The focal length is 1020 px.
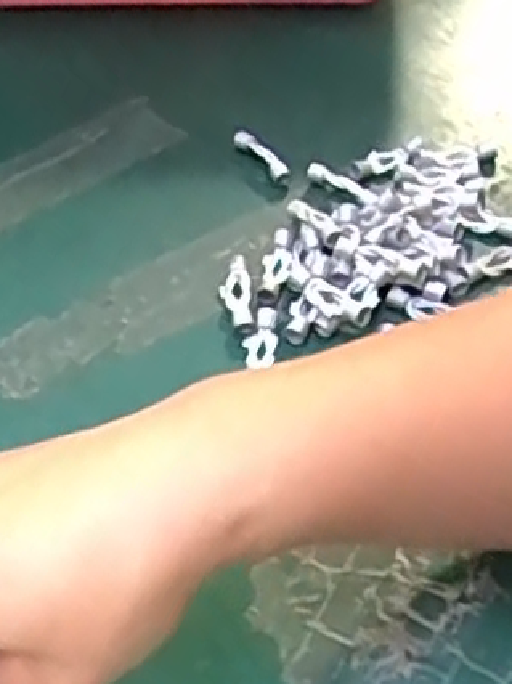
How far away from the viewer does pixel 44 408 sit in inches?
15.51

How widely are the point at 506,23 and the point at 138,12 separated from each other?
0.200 m

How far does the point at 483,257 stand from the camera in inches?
16.84

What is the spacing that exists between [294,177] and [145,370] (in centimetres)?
12.4

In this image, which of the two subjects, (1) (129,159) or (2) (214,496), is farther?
(1) (129,159)

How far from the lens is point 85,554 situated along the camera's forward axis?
0.261 m

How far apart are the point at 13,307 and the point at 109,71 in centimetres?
16.2

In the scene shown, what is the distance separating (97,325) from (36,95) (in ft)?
0.539

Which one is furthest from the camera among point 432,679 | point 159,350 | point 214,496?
point 159,350

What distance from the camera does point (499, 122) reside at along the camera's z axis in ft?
1.600

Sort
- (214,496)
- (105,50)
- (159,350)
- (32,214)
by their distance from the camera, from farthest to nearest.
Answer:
(105,50) → (32,214) → (159,350) → (214,496)

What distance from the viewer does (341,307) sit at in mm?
408

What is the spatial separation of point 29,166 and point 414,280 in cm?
19.8

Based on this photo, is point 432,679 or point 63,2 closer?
point 432,679

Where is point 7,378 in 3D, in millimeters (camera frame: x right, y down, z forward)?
(-99, 14, 406)

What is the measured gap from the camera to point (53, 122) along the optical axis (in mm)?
505

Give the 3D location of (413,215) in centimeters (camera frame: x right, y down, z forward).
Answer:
(6.6, -5.4, 43.5)

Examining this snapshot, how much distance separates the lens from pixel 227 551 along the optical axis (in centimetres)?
26.8

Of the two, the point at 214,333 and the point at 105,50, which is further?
the point at 105,50

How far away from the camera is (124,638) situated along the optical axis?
27.1 centimetres

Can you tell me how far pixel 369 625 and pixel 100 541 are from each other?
113 mm

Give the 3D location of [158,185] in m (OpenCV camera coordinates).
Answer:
(-0.046, -0.073, 0.471)

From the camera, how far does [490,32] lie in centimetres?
53.8
